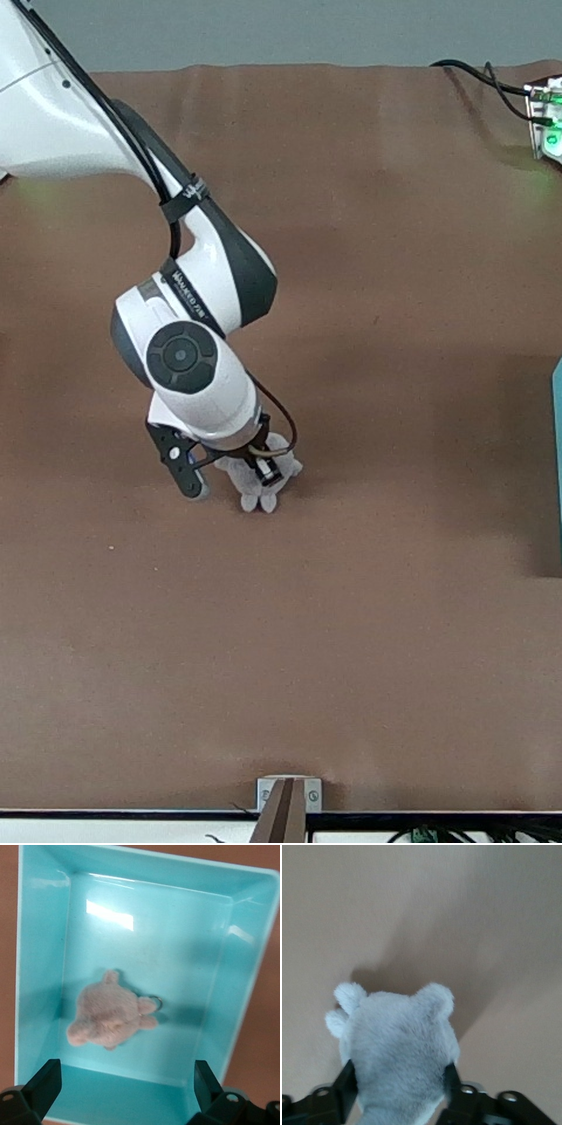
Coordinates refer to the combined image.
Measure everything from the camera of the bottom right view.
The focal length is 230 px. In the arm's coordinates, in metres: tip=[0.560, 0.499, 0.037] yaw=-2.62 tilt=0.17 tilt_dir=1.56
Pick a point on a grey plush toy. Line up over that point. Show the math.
Grey plush toy: at (397, 1049)
Where the gripper would land: (400, 1068)
Gap right in the image ≈ 0.003 m
Gap up in the image ≈ 0.029 m
Image right, in the arm's axes = (cos(yaw), sin(yaw)) = (cos(-2.62), sin(-2.62)) = (-0.867, -0.498)
Image up, in the arm's axes = (-sin(yaw), cos(yaw)) = (0.498, -0.867)
Move = gap right × image right + gap up × image up = 0.003 × (-0.867, -0.498) + 0.029 × (0.498, -0.867) = (0.012, -0.027) m
Goal = tip + move = (0.560, 0.499) + (0.012, -0.027) = (0.572, 0.472) m
Distance to move = √(0.012² + (-0.027)²) = 0.030 m
Lined up to begin with (within 0.02 m)? 0.030 ≥ 0.02, so no
